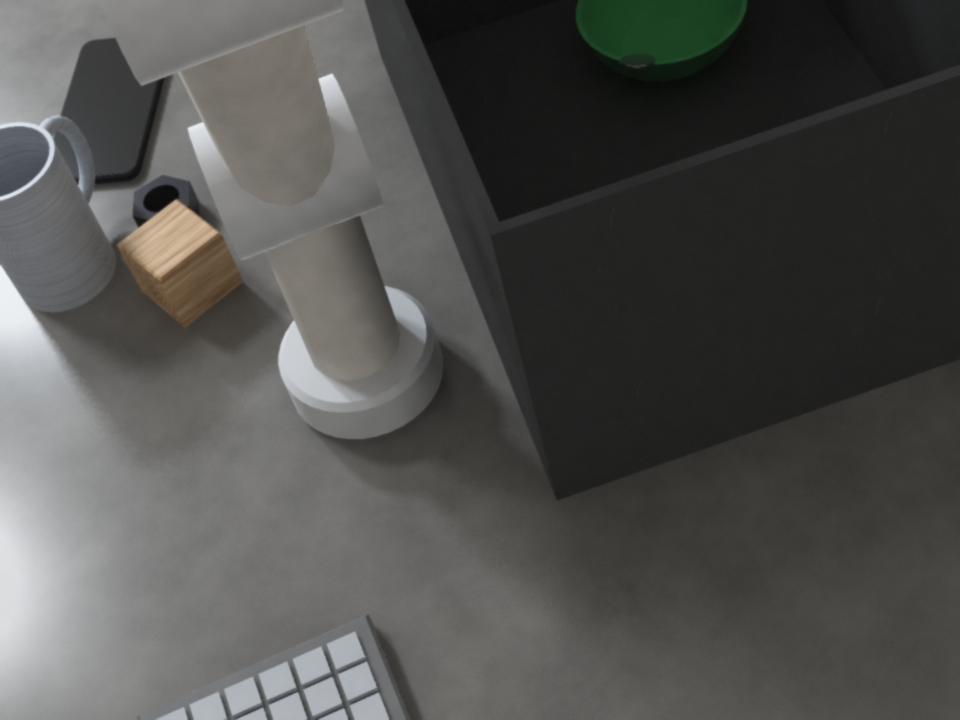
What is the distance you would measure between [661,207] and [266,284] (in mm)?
362

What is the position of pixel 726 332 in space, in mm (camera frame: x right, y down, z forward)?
(124, -14, 764)

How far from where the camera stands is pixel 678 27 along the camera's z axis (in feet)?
3.405

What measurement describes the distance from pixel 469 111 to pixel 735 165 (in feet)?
1.260

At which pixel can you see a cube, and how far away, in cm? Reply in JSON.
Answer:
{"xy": [180, 262], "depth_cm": 92.7}

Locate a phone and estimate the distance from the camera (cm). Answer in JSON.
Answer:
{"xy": [109, 113], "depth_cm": 108.4}

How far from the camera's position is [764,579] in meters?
0.784

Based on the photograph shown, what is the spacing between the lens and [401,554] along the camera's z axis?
2.727 feet

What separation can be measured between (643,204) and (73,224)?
425 mm

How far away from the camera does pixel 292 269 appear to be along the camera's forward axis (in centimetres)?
79.1

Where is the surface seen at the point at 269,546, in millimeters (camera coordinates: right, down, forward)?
(-118, 104, 849)

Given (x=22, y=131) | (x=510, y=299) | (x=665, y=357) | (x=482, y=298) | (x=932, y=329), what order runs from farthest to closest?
(x=22, y=131) > (x=482, y=298) > (x=932, y=329) > (x=665, y=357) > (x=510, y=299)

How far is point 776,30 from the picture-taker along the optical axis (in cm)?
102.5

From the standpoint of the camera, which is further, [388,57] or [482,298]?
[388,57]

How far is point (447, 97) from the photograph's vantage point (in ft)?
3.416

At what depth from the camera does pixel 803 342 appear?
79.0 cm

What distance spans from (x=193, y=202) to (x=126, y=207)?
0.056m

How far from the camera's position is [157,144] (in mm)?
1068

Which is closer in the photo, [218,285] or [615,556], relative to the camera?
[615,556]
